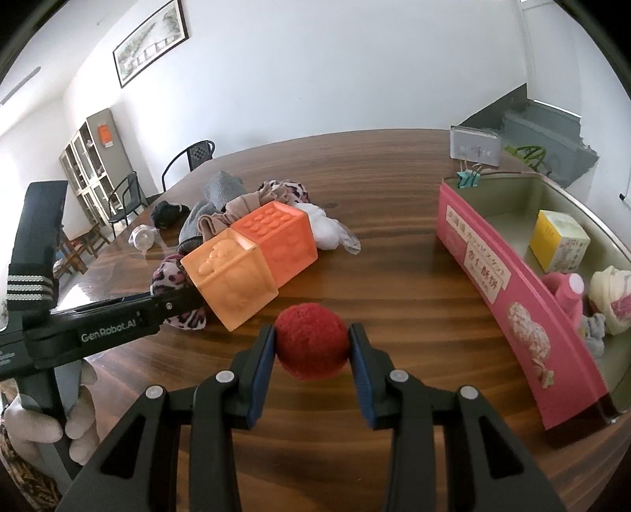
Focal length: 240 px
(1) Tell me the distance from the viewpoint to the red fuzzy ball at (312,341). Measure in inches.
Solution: about 4.1 in
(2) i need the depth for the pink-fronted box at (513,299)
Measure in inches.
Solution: about 4.5 in
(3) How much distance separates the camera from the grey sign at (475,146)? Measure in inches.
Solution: about 13.3 in
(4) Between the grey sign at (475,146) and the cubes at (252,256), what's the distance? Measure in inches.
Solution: about 17.8 in
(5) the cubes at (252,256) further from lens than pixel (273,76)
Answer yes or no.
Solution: no
